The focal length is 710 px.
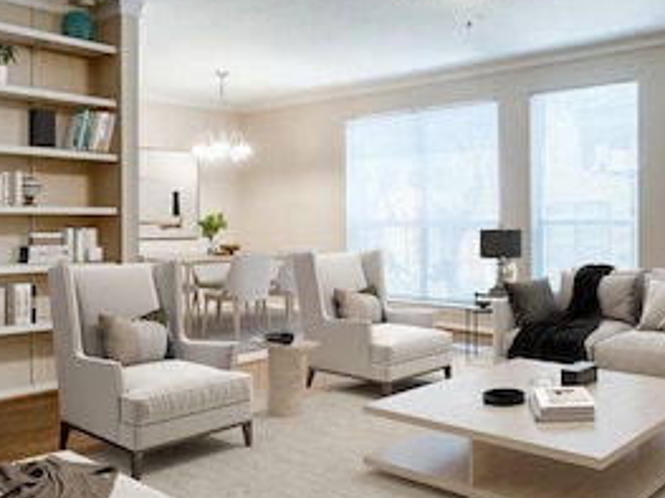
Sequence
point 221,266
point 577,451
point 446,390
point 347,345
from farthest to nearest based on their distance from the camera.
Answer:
point 221,266, point 347,345, point 446,390, point 577,451

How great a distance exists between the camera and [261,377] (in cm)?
544

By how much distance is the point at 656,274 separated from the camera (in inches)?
212

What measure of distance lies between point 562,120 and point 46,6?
461 centimetres

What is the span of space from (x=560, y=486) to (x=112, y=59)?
4.31 m

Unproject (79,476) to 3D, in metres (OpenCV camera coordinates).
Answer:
(-0.81, 0.73, 2.33)

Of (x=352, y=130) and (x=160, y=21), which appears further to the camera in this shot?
(x=352, y=130)

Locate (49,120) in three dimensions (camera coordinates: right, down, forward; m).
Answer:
(-2.03, -0.93, 5.19)

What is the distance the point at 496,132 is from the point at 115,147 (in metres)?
3.85

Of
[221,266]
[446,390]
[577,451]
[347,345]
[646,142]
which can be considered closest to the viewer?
[577,451]

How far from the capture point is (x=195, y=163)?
30.2ft

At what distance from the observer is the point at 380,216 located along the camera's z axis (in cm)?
840

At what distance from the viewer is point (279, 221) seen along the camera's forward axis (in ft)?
30.7

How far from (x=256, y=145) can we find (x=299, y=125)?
782mm

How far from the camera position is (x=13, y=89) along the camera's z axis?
486 cm

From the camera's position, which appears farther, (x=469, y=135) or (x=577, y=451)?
(x=469, y=135)

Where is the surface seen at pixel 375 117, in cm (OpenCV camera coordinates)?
(52, -154, 833)

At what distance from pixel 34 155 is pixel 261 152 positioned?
4543mm

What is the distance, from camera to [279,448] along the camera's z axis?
381 centimetres

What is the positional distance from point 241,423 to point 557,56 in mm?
4785

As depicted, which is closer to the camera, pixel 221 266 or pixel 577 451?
pixel 577 451

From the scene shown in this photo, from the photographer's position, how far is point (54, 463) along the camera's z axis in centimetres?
242

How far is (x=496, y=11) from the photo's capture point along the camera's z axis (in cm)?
536
